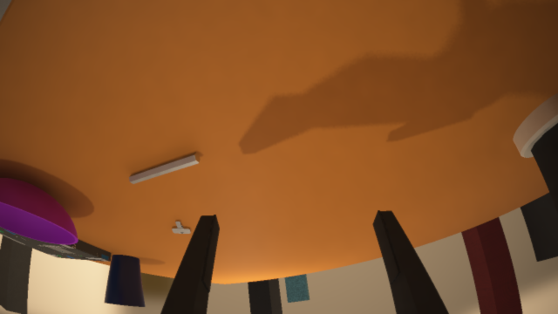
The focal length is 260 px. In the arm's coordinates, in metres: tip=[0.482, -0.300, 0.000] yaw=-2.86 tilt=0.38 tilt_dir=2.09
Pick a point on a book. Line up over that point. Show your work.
Book: at (77, 248)
Going straight down, the gripper lands at: (286, 140)
Offset right in the picture ≈ -0.321 m
Offset up in the picture ≈ -0.206 m
Picture right, in the arm's axes = (cos(yaw), sin(yaw)) = (cos(-2.86), sin(-2.86)) = (-0.961, -0.278)
Picture up, in the arm's axes = (-sin(yaw), cos(yaw)) = (0.278, -0.961)
Move = offset right × picture right + offset up × picture up = -0.321 × (-0.961, -0.278) + (-0.206) × (0.278, -0.961) = (0.251, 0.287) m
New position = tip + move = (0.482, -0.300) + (0.251, 0.287) = (0.733, -0.013) m
Length of the move = √(0.251² + 0.287²) = 0.381 m
Lined up to begin with (within 0.02 m)? 0.381 ≥ 0.02, so no
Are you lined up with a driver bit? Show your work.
Driver bit: at (165, 167)
Going straight down, the gripper lands at: (286, 140)
Offset right in the picture ≈ -0.078 m
Offset up in the picture ≈ -0.010 m
Picture right, in the arm's axes = (cos(yaw), sin(yaw)) = (cos(-2.86), sin(-2.86)) = (-0.961, -0.278)
Picture up, in the arm's axes = (-sin(yaw), cos(yaw)) = (0.278, -0.961)
Move = offset right × picture right + offset up × picture up = -0.078 × (-0.961, -0.278) + (-0.010) × (0.278, -0.961) = (0.072, 0.031) m
New position = tip + move = (0.482, -0.300) + (0.072, 0.031) = (0.554, -0.269) m
Length of the move = √(0.072² + 0.031²) = 0.078 m
Lined up (within 0.02 m)? 0.078 ≥ 0.02, so no
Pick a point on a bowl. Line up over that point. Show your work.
Bowl: at (37, 207)
Going straight down, the gripper lands at: (286, 140)
Offset right in the picture ≈ -0.199 m
Offset up in the picture ≈ -0.013 m
Picture right, in the arm's axes = (cos(yaw), sin(yaw)) = (cos(-2.86), sin(-2.86)) = (-0.961, -0.278)
Picture up, in the arm's axes = (-sin(yaw), cos(yaw)) = (0.278, -0.961)
Move = offset right × picture right + offset up × picture up = -0.199 × (-0.961, -0.278) + (-0.013) × (0.278, -0.961) = (0.188, 0.068) m
New position = tip + move = (0.482, -0.300) + (0.188, 0.068) = (0.670, -0.232) m
Length of the move = √(0.188² + 0.068²) = 0.200 m
Lined up to begin with (within 0.02 m)? 0.200 ≥ 0.02, so no
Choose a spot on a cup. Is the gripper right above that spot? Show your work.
Cup: at (125, 282)
Going straight down, the gripper lands at: (286, 140)
Offset right in the picture ≈ -0.287 m
Offset up in the picture ≈ -0.309 m
Picture right, in the arm's axes = (cos(yaw), sin(yaw)) = (cos(-2.86), sin(-2.86)) = (-0.961, -0.278)
Picture up, in the arm's axes = (-sin(yaw), cos(yaw)) = (0.278, -0.961)
Move = offset right × picture right + offset up × picture up = -0.287 × (-0.961, -0.278) + (-0.309) × (0.278, -0.961) = (0.190, 0.377) m
New position = tip + move = (0.482, -0.300) + (0.190, 0.377) = (0.672, 0.077) m
Length of the move = √(0.190² + 0.377²) = 0.422 m
Lined up (within 0.02 m)? 0.422 ≥ 0.02, so no
